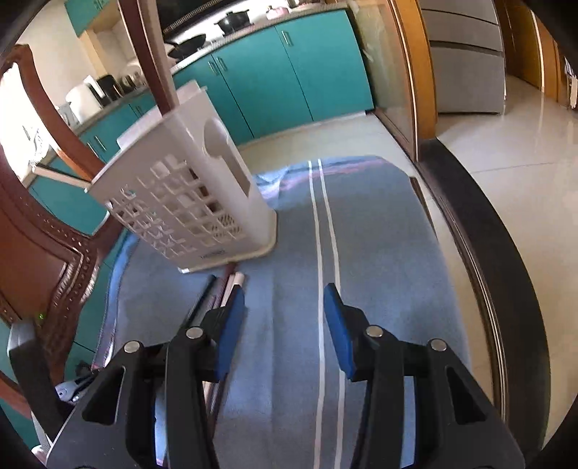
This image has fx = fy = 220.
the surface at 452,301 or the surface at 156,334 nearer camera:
The surface at 452,301.
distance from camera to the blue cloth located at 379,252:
0.164 meters.
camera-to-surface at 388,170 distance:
0.221 meters.
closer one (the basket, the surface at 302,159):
The basket.
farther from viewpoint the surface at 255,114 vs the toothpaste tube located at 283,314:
Not in frame.
